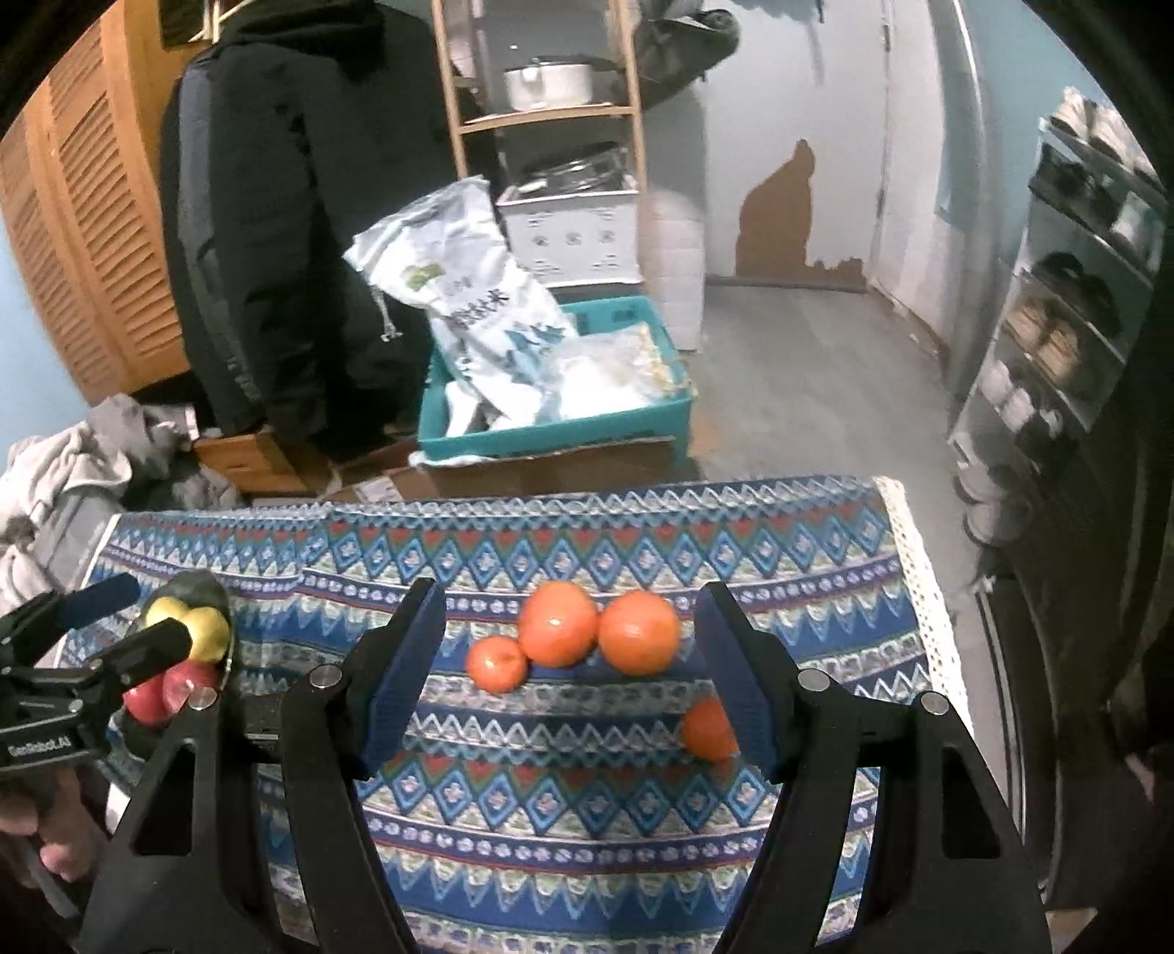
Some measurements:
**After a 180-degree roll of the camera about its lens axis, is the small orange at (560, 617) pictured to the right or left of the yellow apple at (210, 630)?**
Left.

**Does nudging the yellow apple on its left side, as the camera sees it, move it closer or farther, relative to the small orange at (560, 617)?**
Closer.

